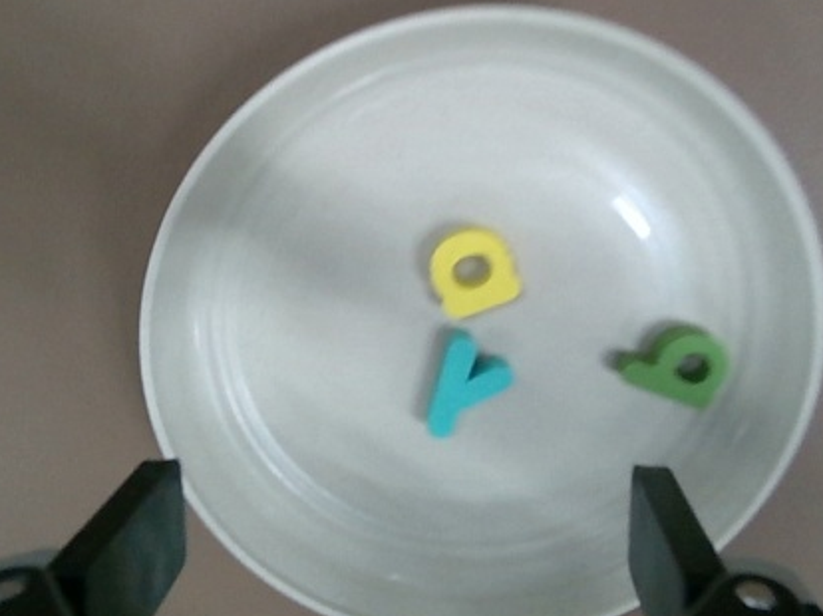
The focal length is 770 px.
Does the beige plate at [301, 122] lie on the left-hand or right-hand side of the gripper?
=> Left.
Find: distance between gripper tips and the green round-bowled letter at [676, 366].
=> About 11.4 centimetres.
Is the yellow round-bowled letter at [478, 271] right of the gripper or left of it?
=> Right.
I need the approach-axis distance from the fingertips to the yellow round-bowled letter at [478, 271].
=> About 7.5 centimetres.
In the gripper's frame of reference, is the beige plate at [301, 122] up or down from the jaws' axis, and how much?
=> Up: 7.6 centimetres.
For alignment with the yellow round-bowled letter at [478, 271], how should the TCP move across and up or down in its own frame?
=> Right: 1.6 centimetres / up: 3.1 centimetres.
